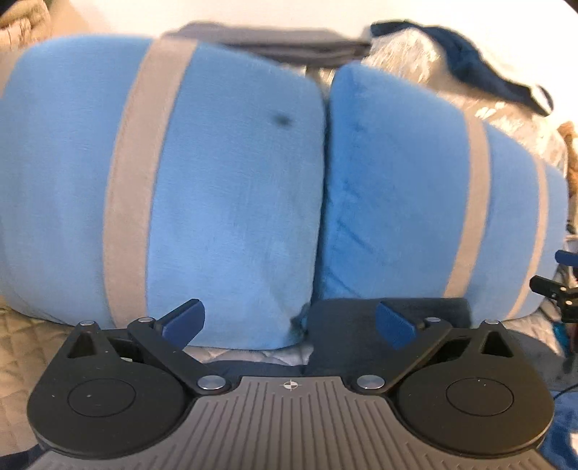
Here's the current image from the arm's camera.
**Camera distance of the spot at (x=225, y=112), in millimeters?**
about 191 millimeters

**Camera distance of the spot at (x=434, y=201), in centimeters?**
about 22.4 centimeters

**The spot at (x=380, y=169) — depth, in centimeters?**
about 21.6 centimeters

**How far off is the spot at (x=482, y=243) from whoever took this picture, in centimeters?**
about 24.0 centimeters

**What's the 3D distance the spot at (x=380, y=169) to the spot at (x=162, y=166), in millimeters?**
about 179 millimeters

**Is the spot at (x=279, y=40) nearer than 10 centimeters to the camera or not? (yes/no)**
no

